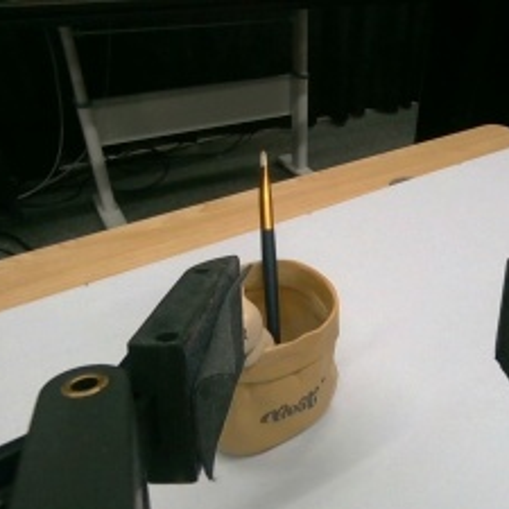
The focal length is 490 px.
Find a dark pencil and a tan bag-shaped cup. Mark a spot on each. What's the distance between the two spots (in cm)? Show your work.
Dark pencil: at (268, 243), depth ≈ 26.2 cm
Tan bag-shaped cup: at (288, 383), depth ≈ 24.0 cm
Difference in the image plane ≈ 7.1 cm
Depth difference = 26.2 - 24.0 = 2.2 cm
Straight-line distance = √(difference in the image plane² + depth difference²) = √(7.1² + 2.2²) = 7.4 cm
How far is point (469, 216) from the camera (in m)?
0.471
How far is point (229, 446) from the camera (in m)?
0.255
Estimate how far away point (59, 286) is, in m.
0.398
